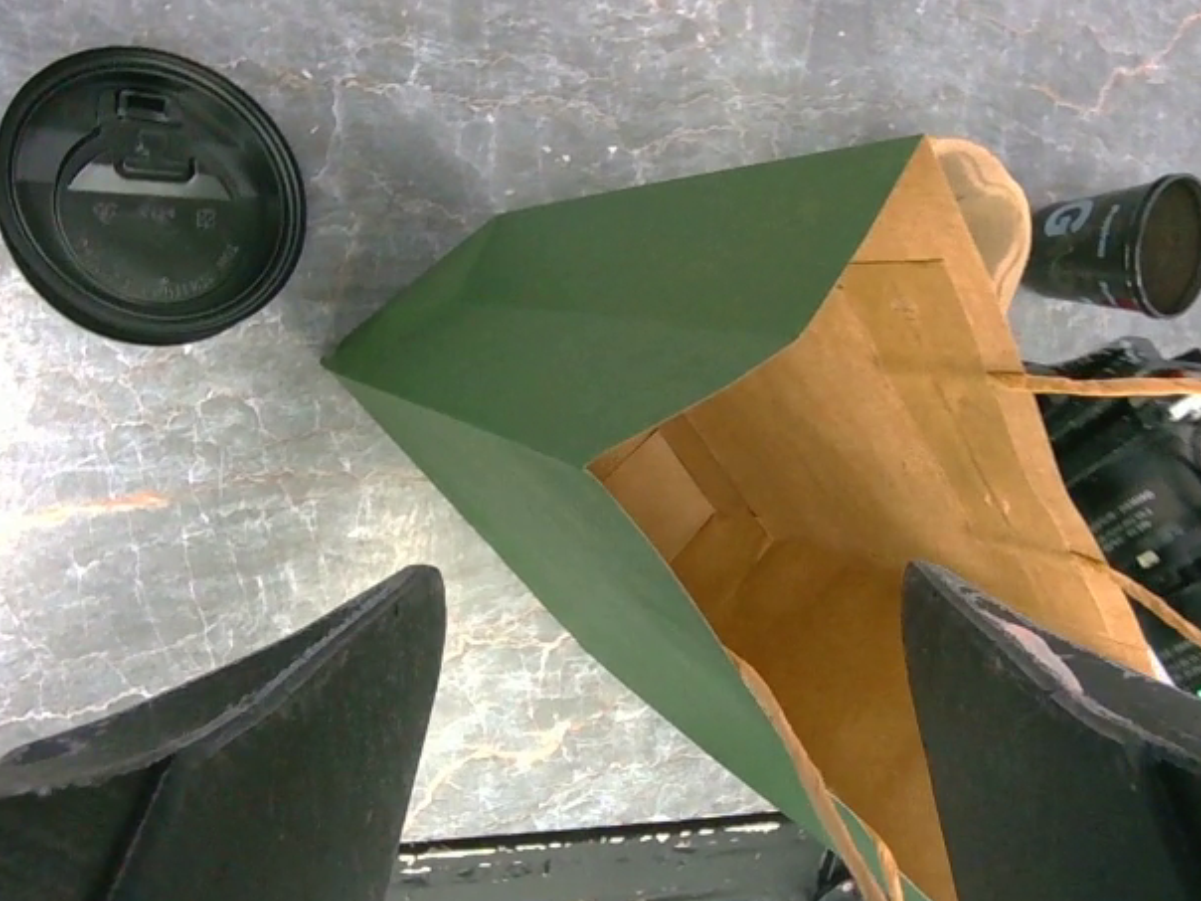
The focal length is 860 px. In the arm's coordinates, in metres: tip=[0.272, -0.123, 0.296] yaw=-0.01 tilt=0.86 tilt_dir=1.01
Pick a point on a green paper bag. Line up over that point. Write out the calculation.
Green paper bag: pixel (675, 370)
Spot straight below the gripper: (342, 416)
Gap right in the picture ≈ 0.021 m
Gap up in the picture ≈ 0.033 m
Picture right, in the arm's axes = (cos(yaw), sin(yaw)) = (cos(-0.01), sin(-0.01)) = (1.000, -0.010)
Picture up, in the arm's axes = (-sin(yaw), cos(yaw)) = (0.010, 1.000)
Move = gap right * picture right + gap up * picture up = 0.021 * (1.000, -0.010) + 0.033 * (0.010, 1.000) = (0.021, 0.033) m
New position = tip + move = (0.272, -0.123) + (0.021, 0.033) = (0.293, -0.090) m
Length of the move = sqrt(0.021^2 + 0.033^2) = 0.039 m
Already lined up (within 0.02 m)? 0.039 >= 0.02, so no
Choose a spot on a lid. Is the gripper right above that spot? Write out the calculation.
Lid: pixel (148, 181)
Spot straight below the gripper: (342, 416)
Gap right in the picture ≈ -0.068 m
Gap up in the picture ≈ 0.090 m
Picture right, in the arm's axes = (cos(yaw), sin(yaw)) = (cos(-0.01), sin(-0.01)) = (1.000, -0.010)
Picture up, in the arm's axes = (-sin(yaw), cos(yaw)) = (0.010, 1.000)
Move = gap right * picture right + gap up * picture up = -0.068 * (1.000, -0.010) + 0.090 * (0.010, 1.000) = (-0.067, 0.091) m
New position = tip + move = (0.272, -0.123) + (-0.067, 0.091) = (0.205, -0.032) m
Length of the move = sqrt((-0.067)^2 + 0.091^2) = 0.113 m
Lined up (within 0.02 m)? 0.113 >= 0.02, so no
